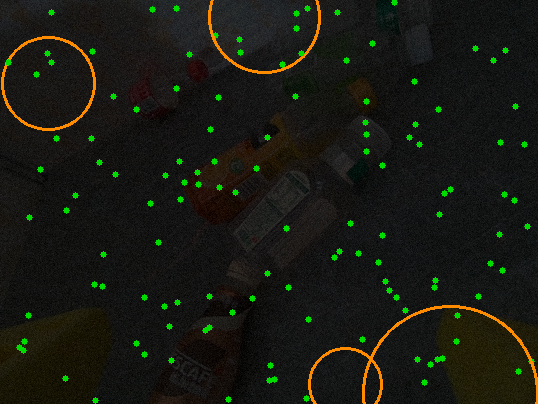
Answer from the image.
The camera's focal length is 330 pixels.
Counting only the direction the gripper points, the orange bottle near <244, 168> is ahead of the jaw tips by 224 mm.
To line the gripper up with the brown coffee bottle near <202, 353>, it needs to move 56 mm left.
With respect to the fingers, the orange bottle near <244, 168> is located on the left.
